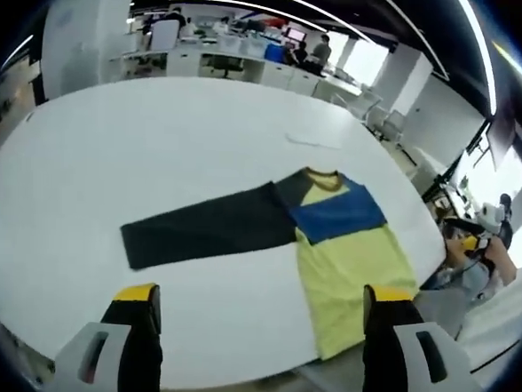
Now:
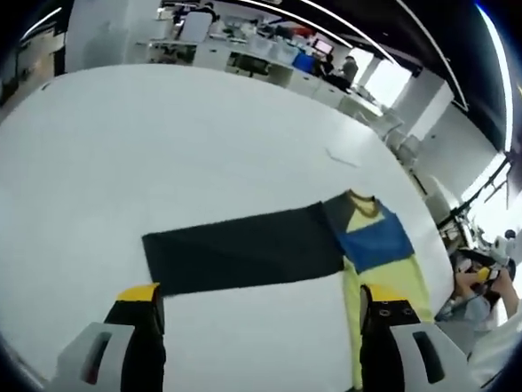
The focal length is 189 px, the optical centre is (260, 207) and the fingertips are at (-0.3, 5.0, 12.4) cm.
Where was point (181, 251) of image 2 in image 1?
[150, 235]
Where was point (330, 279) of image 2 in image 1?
[283, 249]
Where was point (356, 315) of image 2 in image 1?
[313, 282]
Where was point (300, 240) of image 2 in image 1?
[250, 216]
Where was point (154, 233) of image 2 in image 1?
[130, 223]
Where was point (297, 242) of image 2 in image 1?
[248, 218]
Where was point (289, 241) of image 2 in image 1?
[240, 218]
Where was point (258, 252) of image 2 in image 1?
[212, 229]
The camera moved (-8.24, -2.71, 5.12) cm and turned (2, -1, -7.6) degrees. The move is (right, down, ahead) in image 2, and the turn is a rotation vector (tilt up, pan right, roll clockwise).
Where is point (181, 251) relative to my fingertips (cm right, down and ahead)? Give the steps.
In image 1: (150, 235)
Lens distortion: too large to triangulate
Depth by eye ≈ 23.2 cm
Right of the camera ≈ -10.6 cm
Down from the camera ≈ 5.9 cm
Offset = (right, down, depth) − fingertips = (-10.6, 5.9, 23.2) − (-0.3, 5.0, 12.4) = (-10.3, 0.9, 10.8) cm
Would closing now pinch that exact spot? no
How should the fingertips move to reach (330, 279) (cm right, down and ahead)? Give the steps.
In image 1: (283, 249)
Lens distortion: too large to triangulate
Depth by eye ≈ 28.7 cm
Right of the camera ≈ 11.9 cm
Down from the camera ≈ 12.2 cm
Offset = (right, down, depth) − fingertips = (11.9, 12.2, 28.7) − (-0.3, 5.0, 12.4) = (12.2, 7.2, 16.3) cm
Would closing now pinch that exact spot? no
